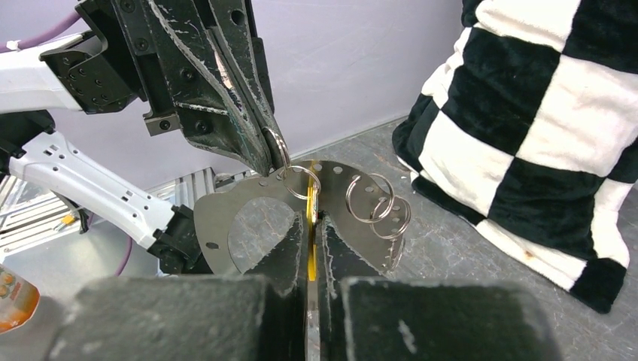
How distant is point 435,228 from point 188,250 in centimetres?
40.4

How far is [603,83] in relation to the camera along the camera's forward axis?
399 millimetres

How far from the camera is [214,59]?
0.490 ft

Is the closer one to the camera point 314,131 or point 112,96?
point 112,96

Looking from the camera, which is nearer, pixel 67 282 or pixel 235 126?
pixel 235 126

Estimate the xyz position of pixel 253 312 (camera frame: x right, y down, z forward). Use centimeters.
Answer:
(-0.6, 1.3, 3.1)

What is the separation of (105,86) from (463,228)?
0.54 metres

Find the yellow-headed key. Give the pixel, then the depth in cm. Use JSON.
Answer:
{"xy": [311, 226], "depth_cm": 12.4}

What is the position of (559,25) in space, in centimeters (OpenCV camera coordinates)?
(30.3, -19.5, 40.3)

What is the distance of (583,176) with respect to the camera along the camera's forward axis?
45.3 centimetres

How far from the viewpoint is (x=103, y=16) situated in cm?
23.8

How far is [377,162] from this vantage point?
2.349 feet

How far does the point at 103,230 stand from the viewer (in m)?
0.71

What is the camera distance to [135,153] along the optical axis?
73.1 cm

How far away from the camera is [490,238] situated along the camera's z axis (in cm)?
52.7

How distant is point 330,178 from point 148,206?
395mm

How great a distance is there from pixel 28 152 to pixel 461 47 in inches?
25.15

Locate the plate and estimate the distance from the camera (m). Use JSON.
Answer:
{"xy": [248, 226], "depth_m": 0.645}

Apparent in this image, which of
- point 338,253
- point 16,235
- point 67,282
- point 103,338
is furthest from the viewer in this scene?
point 16,235
